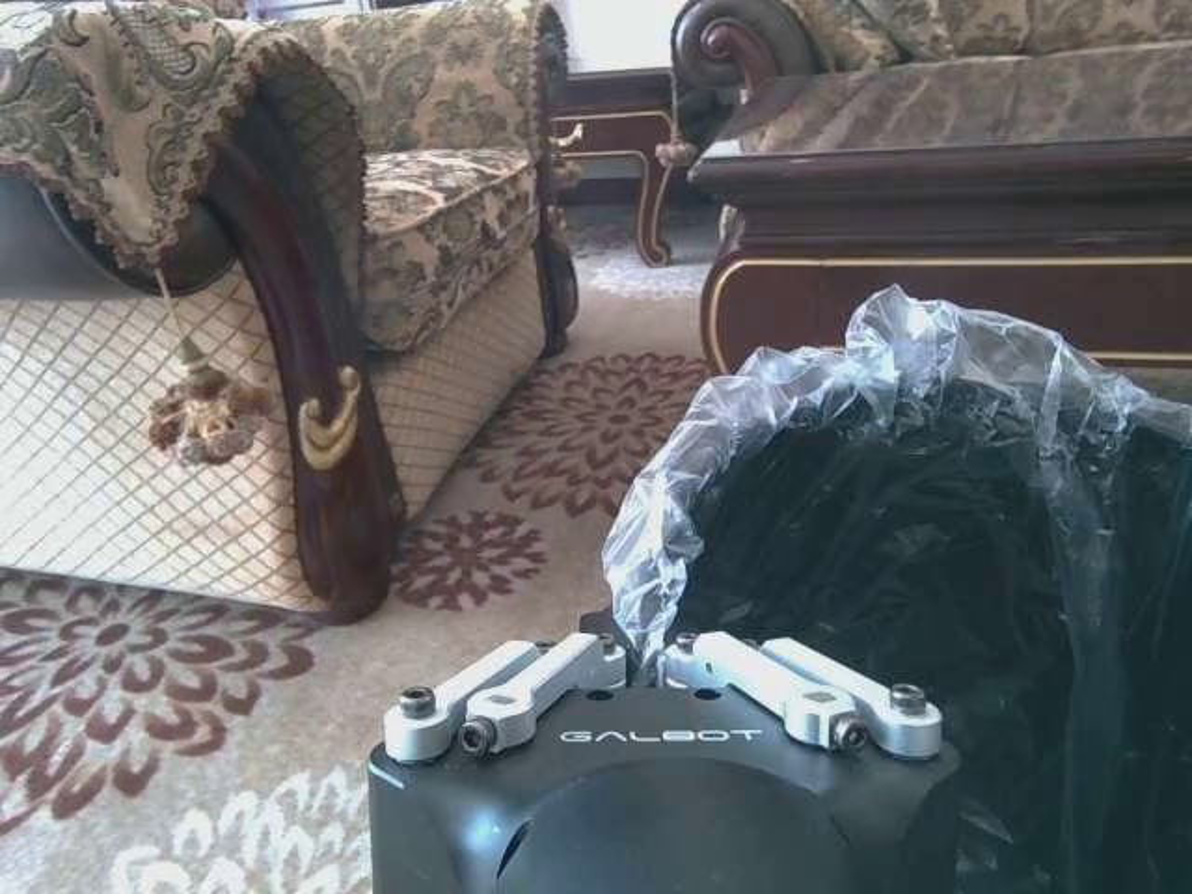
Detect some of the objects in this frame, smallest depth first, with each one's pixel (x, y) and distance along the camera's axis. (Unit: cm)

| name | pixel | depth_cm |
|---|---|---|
| beige tassel | [211, 416] | 61.8 |
| dark wooden coffee table | [1090, 243] | 65.2 |
| floral upholstered armchair | [263, 287] | 72.5 |
| patterned cushion | [442, 224] | 96.2 |
| patterned cushion | [460, 75] | 130.1 |
| patterned cushion | [842, 32] | 170.5 |
| beige tassel | [677, 153] | 185.2 |
| dark wooden side table | [604, 114] | 191.4 |

